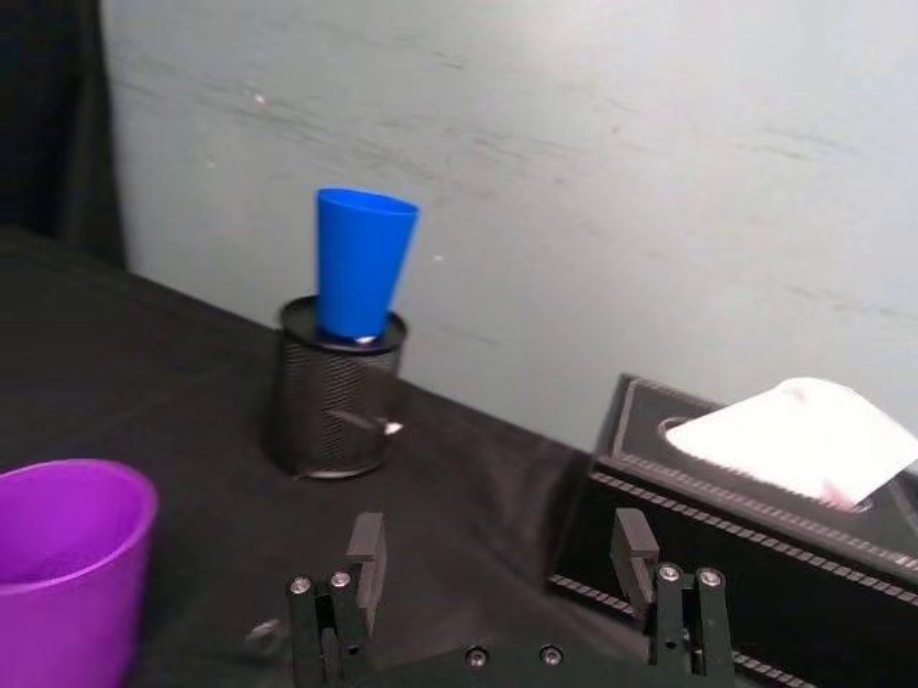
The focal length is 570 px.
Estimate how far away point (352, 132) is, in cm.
75.9
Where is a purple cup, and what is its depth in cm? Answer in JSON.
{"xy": [78, 516], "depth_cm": 22.4}
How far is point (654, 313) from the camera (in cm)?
67.2
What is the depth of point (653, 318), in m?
0.675
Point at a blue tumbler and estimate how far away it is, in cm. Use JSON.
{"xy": [365, 225], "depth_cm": 31.5}
